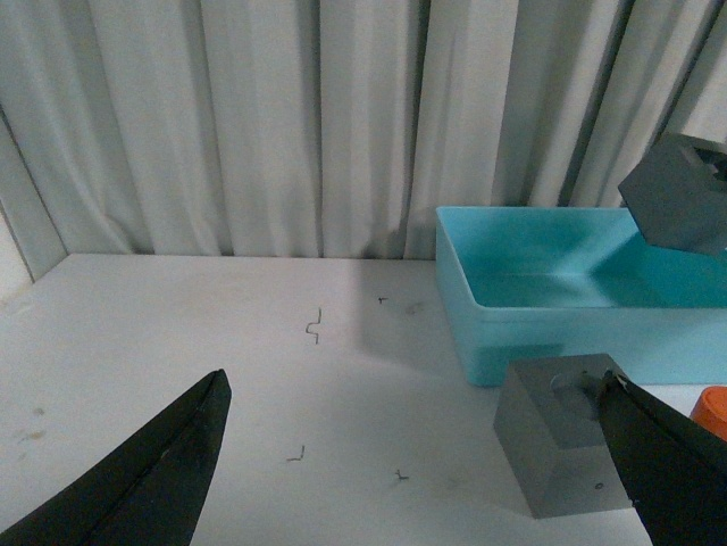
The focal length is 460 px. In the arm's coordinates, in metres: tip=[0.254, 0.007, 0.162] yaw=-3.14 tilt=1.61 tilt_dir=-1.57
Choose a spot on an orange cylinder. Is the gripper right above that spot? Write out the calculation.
Orange cylinder: at (710, 408)
Going straight down, the gripper lands: below the image
Error right in the image ≈ 0.253 m
Error up in the image ≈ 0.167 m
Image right, in the arm's axes = (cos(yaw), sin(yaw)) = (cos(-3.14), sin(-3.14)) = (-1.000, -0.002)
Image up, in the arm's axes = (-sin(yaw), cos(yaw)) = (0.002, -1.000)
Move = error right × image right + error up × image up = 0.253 × (-1.000, -0.002) + 0.167 × (0.002, -1.000) = (-0.253, -0.168) m
Target = tip + move = (0.254, 0.007) + (-0.253, -0.168) = (0.001, -0.161) m
Distance to move = √((-0.253)² + (-0.168)²) = 0.304 m
Lined up (within 0.02 m)? 0.304 ≥ 0.02, so no
